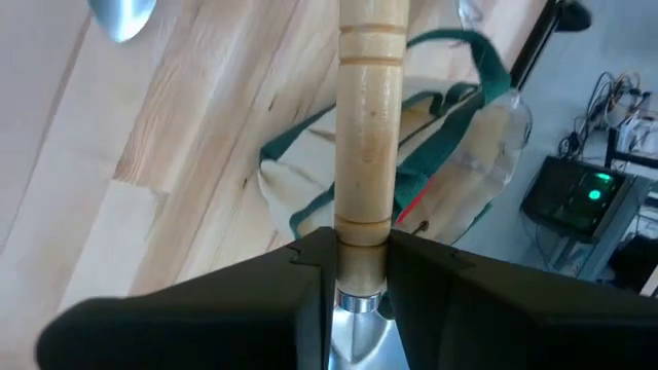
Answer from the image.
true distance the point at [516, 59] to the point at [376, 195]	491 mm
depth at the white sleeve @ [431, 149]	not in this picture
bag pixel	[411, 154]
